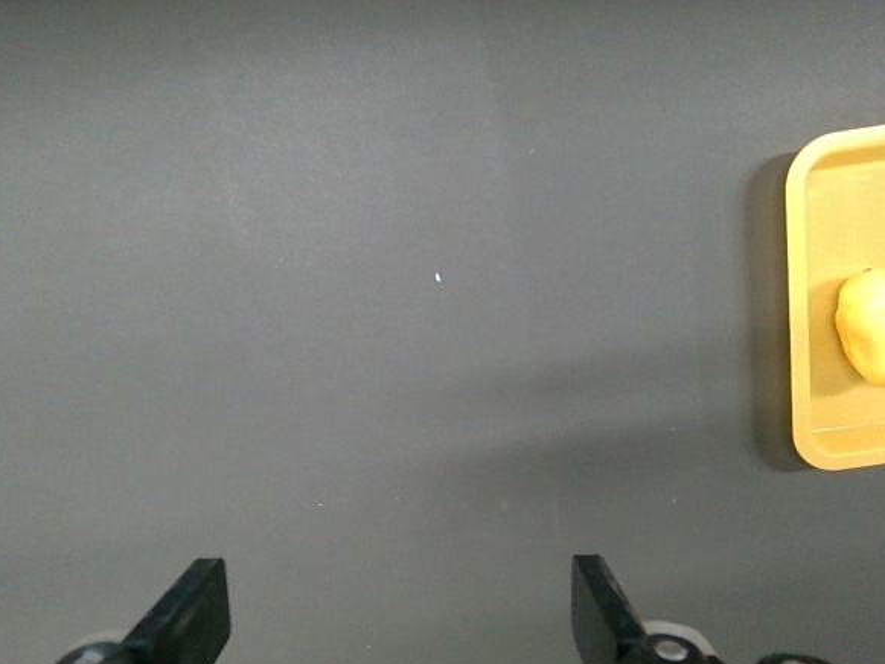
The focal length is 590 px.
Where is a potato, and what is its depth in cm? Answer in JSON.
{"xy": [881, 325], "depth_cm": 43.0}
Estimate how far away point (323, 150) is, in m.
0.463
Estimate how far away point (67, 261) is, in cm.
47.9
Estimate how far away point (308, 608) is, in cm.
53.9
